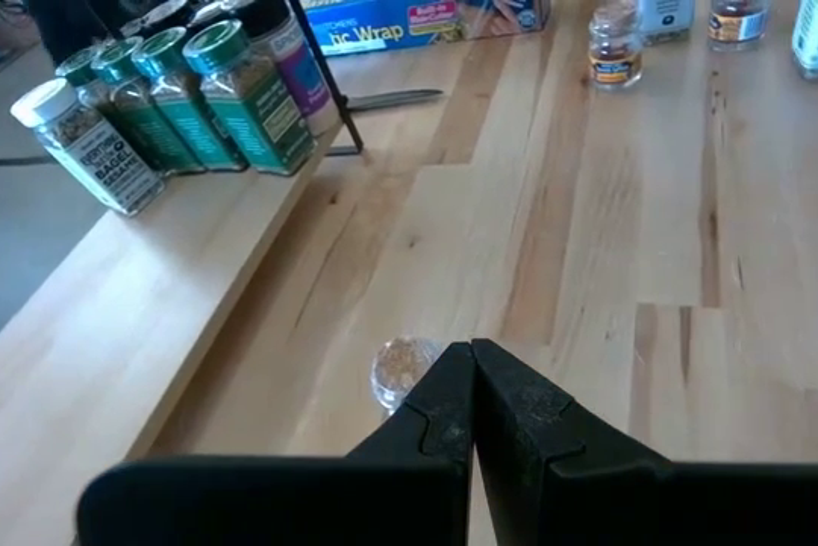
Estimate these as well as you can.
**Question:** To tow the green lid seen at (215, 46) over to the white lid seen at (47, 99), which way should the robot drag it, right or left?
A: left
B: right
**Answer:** A

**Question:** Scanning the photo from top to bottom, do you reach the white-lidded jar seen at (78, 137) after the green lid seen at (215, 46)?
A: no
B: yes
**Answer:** B

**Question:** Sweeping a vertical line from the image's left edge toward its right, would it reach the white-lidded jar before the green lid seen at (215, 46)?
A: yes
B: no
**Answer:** A

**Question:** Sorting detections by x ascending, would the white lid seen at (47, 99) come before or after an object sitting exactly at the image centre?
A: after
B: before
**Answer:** B

